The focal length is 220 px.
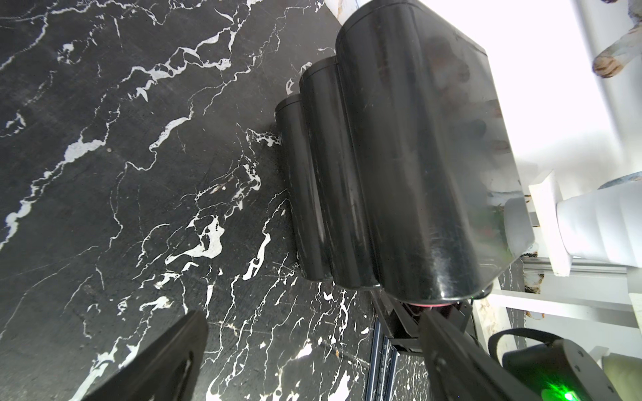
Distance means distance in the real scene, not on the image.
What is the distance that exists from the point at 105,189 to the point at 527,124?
659mm

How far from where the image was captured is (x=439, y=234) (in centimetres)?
13.8

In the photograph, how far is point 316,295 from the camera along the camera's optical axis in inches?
11.06

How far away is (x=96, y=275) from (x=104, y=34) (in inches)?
7.93

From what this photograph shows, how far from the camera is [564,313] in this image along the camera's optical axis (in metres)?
0.403

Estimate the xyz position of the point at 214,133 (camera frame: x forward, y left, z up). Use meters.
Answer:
(0.246, 0.109, 0.065)

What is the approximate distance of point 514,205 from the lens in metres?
0.195

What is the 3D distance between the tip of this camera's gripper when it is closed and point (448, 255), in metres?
0.092

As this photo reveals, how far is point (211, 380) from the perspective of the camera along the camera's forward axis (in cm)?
20.5

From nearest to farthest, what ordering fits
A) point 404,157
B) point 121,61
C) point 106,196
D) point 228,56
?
1. point 404,157
2. point 106,196
3. point 121,61
4. point 228,56

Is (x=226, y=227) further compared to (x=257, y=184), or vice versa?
(x=257, y=184)

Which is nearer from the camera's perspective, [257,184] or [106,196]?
[106,196]

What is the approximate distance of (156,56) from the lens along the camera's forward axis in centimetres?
22.7

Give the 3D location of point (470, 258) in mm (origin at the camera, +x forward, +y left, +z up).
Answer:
(137, -95, -35)

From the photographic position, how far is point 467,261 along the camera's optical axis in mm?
136

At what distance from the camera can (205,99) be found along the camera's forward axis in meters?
0.247

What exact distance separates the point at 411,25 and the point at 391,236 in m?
0.133

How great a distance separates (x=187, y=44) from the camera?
0.247 m

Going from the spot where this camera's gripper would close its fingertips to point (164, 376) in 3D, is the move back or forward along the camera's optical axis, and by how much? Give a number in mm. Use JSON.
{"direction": "back", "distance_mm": 26}

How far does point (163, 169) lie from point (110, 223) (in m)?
0.058

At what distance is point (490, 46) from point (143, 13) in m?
0.492

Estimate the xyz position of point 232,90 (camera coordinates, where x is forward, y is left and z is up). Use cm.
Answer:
(26.7, 9.7, 11.8)

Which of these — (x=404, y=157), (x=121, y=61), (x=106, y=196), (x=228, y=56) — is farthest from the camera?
(x=228, y=56)

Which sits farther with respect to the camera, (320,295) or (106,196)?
(320,295)

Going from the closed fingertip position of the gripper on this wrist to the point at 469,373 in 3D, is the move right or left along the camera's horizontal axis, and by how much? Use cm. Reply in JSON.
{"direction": "right", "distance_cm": 4.9}

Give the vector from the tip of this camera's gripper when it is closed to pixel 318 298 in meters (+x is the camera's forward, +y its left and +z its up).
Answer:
(0.186, -0.005, -0.070)

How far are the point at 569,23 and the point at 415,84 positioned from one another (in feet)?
1.242
